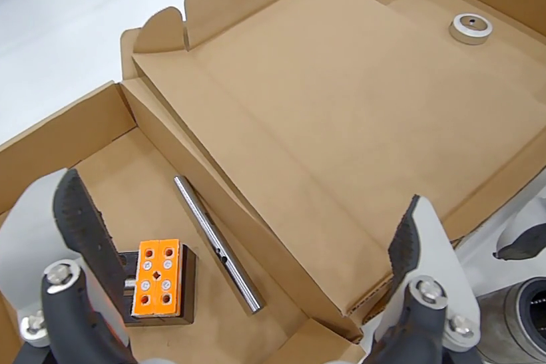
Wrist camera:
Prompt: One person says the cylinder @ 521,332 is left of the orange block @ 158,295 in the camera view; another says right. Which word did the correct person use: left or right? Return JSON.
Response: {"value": "right"}

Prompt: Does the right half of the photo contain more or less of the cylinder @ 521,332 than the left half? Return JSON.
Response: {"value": "more"}

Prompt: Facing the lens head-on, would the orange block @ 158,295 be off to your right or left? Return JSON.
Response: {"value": "right"}

